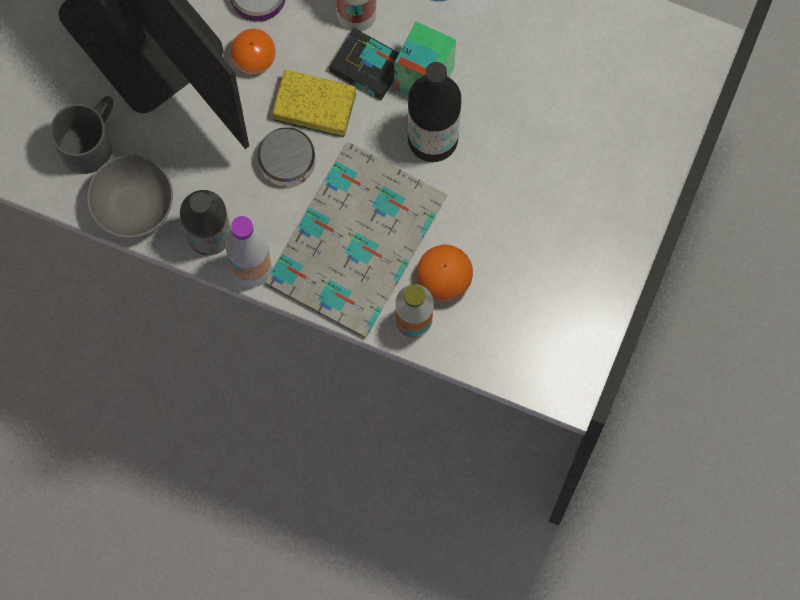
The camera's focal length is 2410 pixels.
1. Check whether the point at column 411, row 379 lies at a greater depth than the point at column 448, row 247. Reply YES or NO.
YES
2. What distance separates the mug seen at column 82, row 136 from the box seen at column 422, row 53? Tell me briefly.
The distance is about 0.53m.
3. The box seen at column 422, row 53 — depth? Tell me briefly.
About 3.50m from the camera.
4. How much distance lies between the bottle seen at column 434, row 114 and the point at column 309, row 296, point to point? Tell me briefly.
Straight line: 0.34m.
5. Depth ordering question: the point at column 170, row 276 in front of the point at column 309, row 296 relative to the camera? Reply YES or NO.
NO
